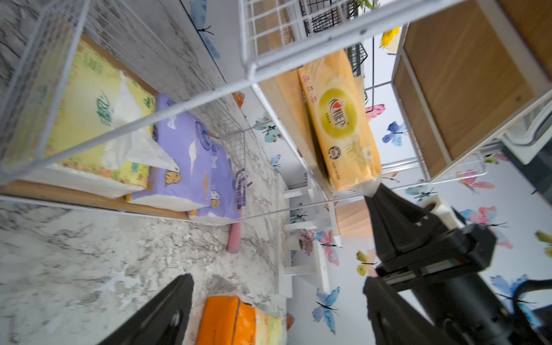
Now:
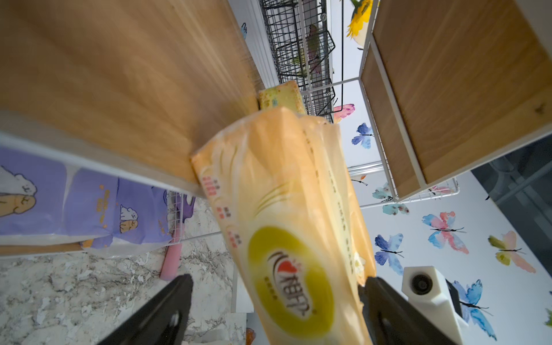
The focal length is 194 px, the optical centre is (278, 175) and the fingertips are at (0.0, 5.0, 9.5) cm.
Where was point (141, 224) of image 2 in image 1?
[222, 203]
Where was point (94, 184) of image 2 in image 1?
[201, 171]
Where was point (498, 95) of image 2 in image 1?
[496, 90]
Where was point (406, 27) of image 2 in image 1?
[432, 43]
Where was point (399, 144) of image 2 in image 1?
[429, 133]
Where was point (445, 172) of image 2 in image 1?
[466, 148]
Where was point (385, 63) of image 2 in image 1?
[415, 70]
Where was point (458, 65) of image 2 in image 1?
[470, 71]
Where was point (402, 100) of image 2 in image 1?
[430, 98]
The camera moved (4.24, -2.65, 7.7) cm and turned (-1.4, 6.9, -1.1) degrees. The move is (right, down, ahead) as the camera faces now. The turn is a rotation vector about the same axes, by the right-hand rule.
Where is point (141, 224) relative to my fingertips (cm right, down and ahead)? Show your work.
In image 1: (222, 203)
Lens distortion: small
Without the rotation = (222, 203) rotated by (1.4, -6.9, 1.1) degrees = (195, 198)
Disparity in x = 195 − 141 = 54 px
Pixels from centre = 195 − 278 = -83 px
Depth = (focal length × move right − pixels from centre × move ahead) / disparity = (194 × 4.24 − (-83) × 7.7) / 54 = (822.56 − (-639.1)) / 54 = 1461.66 / 54 = 27.1 cm
Right of the camera ≈ -19.2 cm
Down from the camera ≈ 6.4 cm
From the fingertips = (right, down, depth) − fingertips = (-19.2, 6.4, 27.1) − (0.0, 5.0, 9.5) = (-19.2, 1.4, 17.6) cm
If I closed now, would that point be between the fingertips? no
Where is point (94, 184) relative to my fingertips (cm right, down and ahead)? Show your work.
In image 1: (201, 171)
Lens distortion: small
Without the rotation = (201, 171) rotated by (1.4, -6.9, 1.1) degrees = (173, 164)
Disparity in x = 173 − 94 = 79 px
Pixels from centre = 173 − 278 = -105 px
Depth = (focal length × move right − pixels from centre × move ahead) / disparity = (194 × 4.24 − (-105) × 7.7) / 79 = (822.56 − (-808.5)) / 79 = 1631.06 / 79 = 20.6 cm
Right of the camera ≈ -19.6 cm
Down from the camera ≈ 0.8 cm
From the fingertips = (right, down, depth) − fingertips = (-19.6, 0.8, 20.6) − (0.0, 5.0, 9.5) = (-19.6, -4.2, 11.1) cm
If I closed now, would that point be between the fingertips? no
